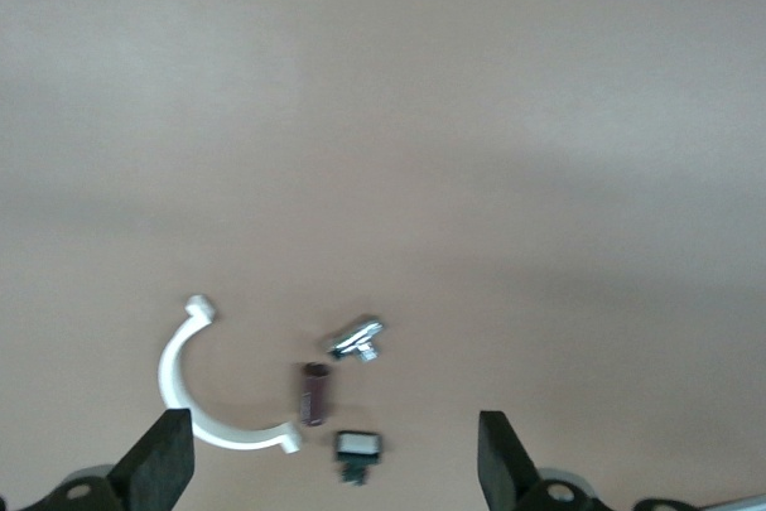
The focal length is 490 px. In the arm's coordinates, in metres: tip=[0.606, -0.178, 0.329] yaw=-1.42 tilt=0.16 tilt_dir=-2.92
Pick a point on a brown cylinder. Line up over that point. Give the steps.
Brown cylinder: pixel (316, 374)
Going straight down, the gripper lands at: (351, 235)
Gap right in the picture ≈ -0.040 m
Gap up in the picture ≈ -0.144 m
Picture right, in the arm's axes = (cos(yaw), sin(yaw)) = (cos(-1.42), sin(-1.42)) = (0.150, -0.989)
Picture up, in the arm's axes = (-sin(yaw), cos(yaw)) = (0.989, 0.150)
Move = gap right · picture right + gap up · picture up = -0.040 · (0.150, -0.989) + (-0.144) · (0.989, 0.150) = (-0.148, 0.018) m
Goal = tip + move = (0.606, -0.178) + (-0.148, 0.018) = (0.458, -0.160) m
Distance to move = √((-0.148)² + 0.018²) = 0.149 m
Already lined up (within 0.02 m)? 0.149 ≥ 0.02, so no
